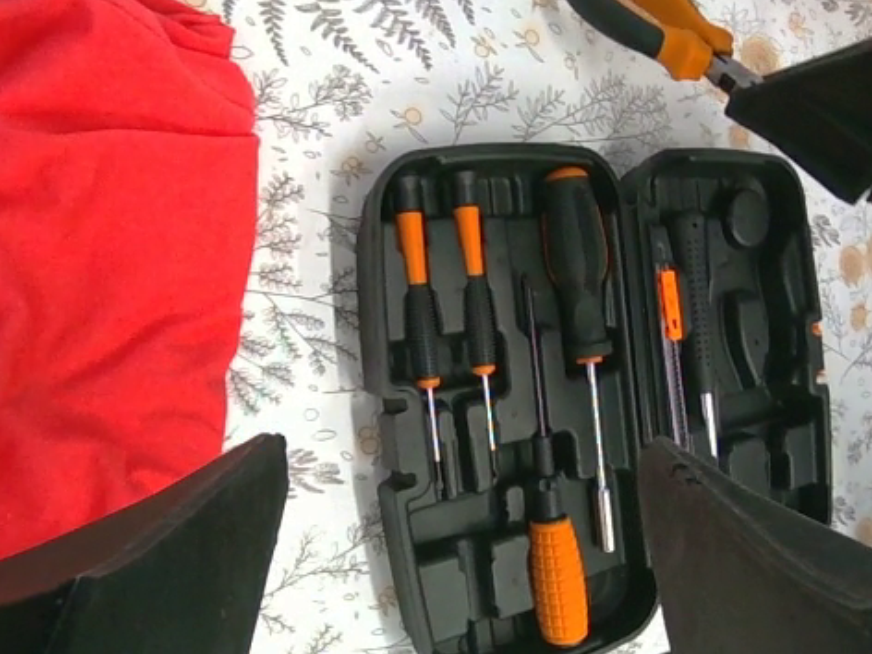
Counting only the direction the gripper points, the orange-handled pliers @ <630, 4> is ahead of the jaw tips by 0.278 m.
From the hand's current position, the red cloth @ <69, 143> is to the left.
For the fingertips to be even with the tool case @ <459, 542>, the arm must advance 0.069 m.
To reach the orange-handled pliers @ <630, 4>, the hand has to go right.
The side-to-side move that centers the gripper on the tool case @ <459, 542> is 0.005 m to the left.
The approach depth from the fingertips to the red cloth @ <69, 143> is about 0.121 m.
